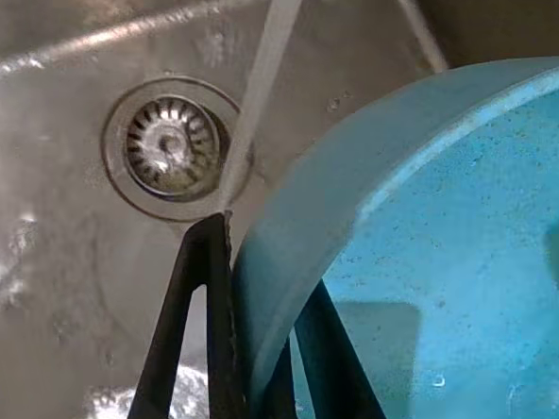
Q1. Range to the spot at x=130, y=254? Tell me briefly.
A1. I'd estimate 434 mm.

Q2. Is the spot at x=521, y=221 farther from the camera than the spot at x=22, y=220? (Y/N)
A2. N.

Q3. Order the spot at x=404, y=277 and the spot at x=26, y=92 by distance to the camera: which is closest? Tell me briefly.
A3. The spot at x=404, y=277 is closest.

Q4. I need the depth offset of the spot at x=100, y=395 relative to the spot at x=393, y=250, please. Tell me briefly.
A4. Roughly 248 mm farther from the camera.

